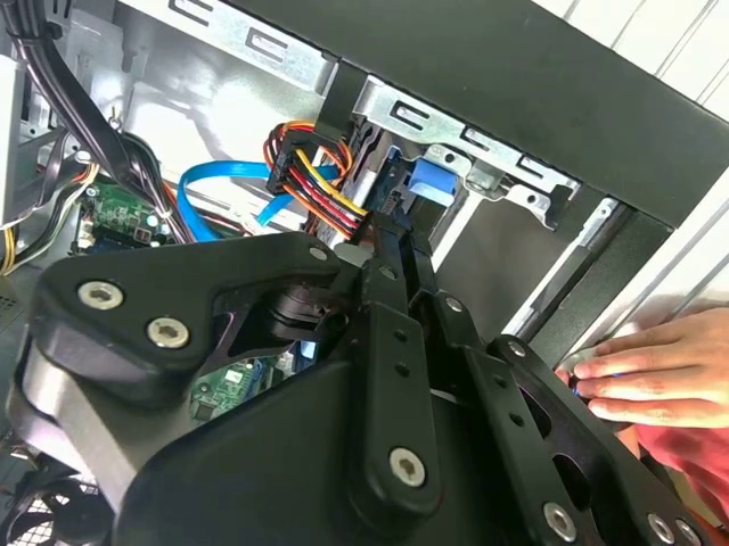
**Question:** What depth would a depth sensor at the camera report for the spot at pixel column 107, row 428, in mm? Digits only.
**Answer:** 63

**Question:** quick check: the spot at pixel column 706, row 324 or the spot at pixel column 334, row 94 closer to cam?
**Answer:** spot at pixel column 334, row 94

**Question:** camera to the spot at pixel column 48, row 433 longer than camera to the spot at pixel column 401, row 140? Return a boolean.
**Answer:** false

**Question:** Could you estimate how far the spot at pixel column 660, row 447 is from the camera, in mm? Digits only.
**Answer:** 602

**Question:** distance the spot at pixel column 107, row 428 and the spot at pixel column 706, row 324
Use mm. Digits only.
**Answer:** 437

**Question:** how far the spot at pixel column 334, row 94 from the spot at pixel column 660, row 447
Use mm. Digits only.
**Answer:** 685

